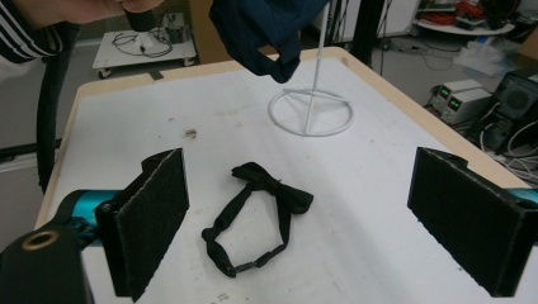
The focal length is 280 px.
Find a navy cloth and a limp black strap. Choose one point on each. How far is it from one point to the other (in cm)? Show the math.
Navy cloth: at (256, 23), depth ≈ 17.8 cm
Limp black strap: at (293, 199), depth ≈ 30.3 cm
Gap across the image ≈ 14.0 cm
Depth gap = 30.3 − 17.8 = 12.5 cm
Distance = √(gap across the image² + depth gap²) = √(14.0² + 12.5²) = 18.8 cm
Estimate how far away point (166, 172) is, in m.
0.085
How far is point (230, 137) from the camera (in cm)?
40.2
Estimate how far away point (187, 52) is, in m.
2.061
